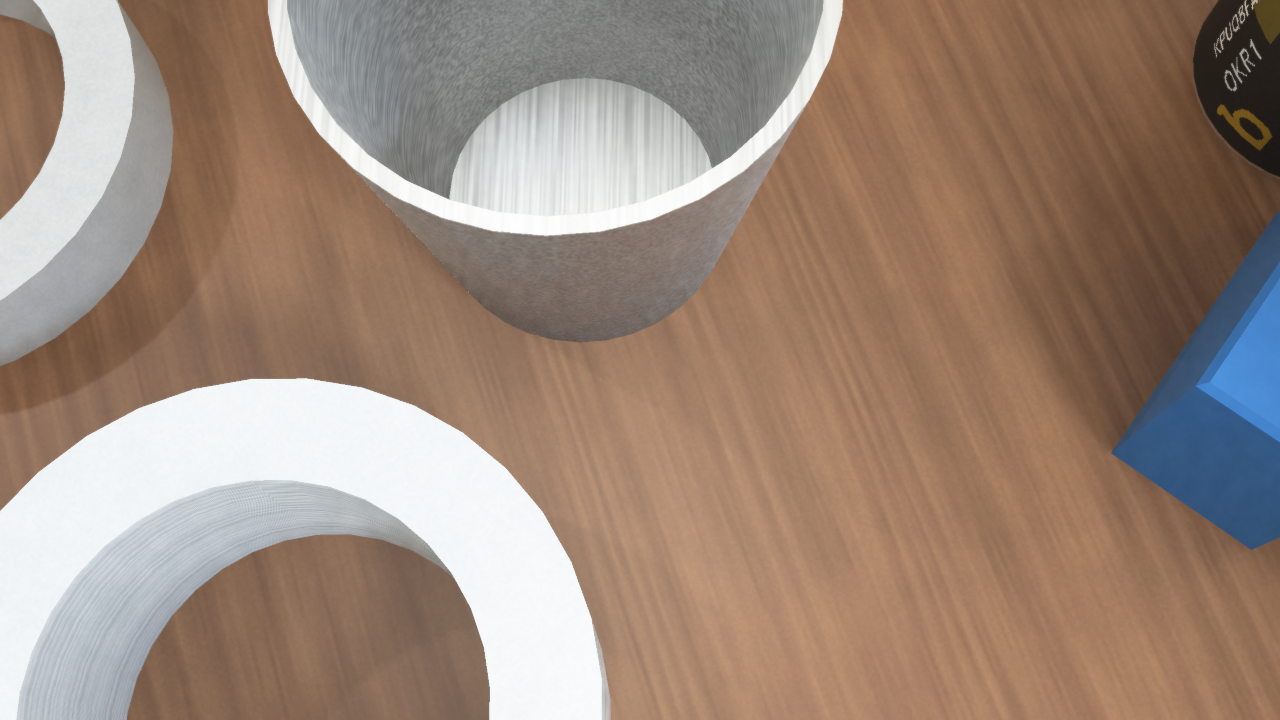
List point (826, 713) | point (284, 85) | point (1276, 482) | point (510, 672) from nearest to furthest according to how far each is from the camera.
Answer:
point (510, 672) < point (1276, 482) < point (826, 713) < point (284, 85)

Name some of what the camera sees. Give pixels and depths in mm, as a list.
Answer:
- cup (561,136): 302 mm

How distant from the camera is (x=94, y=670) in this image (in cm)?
25.1

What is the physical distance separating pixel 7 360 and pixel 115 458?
0.072m

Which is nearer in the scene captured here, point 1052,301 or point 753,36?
point 753,36

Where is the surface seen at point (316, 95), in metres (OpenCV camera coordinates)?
(-0.049, -0.040, 0.211)

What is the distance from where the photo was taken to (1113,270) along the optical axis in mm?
296

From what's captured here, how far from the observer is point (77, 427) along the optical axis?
287mm

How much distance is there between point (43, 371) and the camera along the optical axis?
0.956ft

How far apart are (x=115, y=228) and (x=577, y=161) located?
0.097 meters

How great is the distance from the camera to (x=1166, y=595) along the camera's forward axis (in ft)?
0.900

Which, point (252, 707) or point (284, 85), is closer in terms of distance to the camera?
point (252, 707)

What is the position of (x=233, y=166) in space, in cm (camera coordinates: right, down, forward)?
(-8.9, -4.2, 30.6)

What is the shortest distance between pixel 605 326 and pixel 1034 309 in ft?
0.300

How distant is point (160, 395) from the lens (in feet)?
0.949

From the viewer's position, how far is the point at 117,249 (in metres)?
0.291

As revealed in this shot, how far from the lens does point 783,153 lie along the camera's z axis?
1.001ft

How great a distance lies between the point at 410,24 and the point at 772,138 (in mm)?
90
